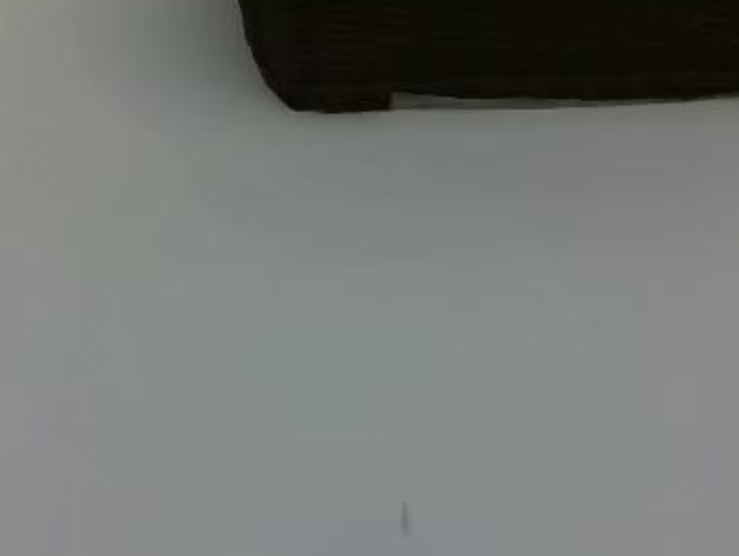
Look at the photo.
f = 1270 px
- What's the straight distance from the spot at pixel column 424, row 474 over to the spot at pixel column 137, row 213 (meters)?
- They're about 0.169 meters apart.
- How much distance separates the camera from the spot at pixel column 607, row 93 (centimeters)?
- It's about 57.5 centimeters away.
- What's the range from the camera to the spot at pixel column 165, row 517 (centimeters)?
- 44.1 centimeters from the camera.
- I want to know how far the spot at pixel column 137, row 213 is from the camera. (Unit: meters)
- The depth is 0.534 meters.
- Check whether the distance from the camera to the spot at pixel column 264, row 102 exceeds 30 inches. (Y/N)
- N
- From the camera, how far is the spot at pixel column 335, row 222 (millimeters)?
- Around 540 millimeters.
